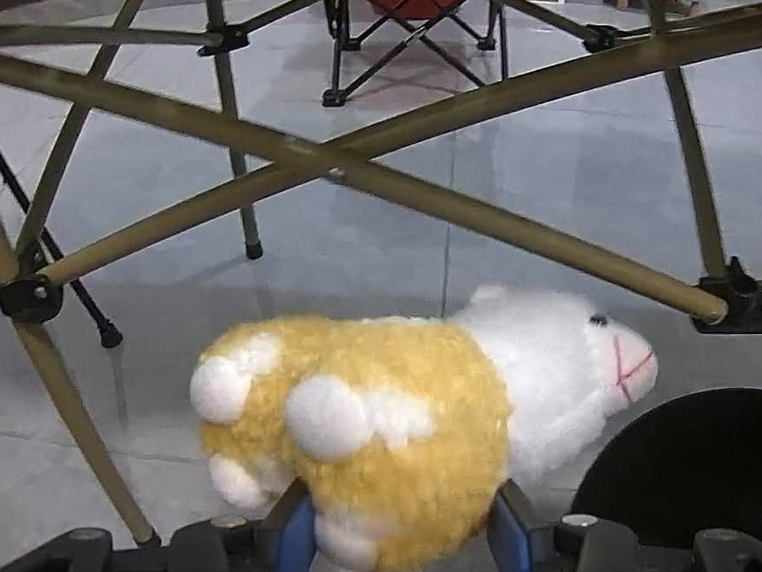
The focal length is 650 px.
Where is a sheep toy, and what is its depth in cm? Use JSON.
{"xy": [402, 423], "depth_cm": 12.2}
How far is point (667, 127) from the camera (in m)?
1.100
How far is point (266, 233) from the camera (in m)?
0.870
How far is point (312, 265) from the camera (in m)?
0.815
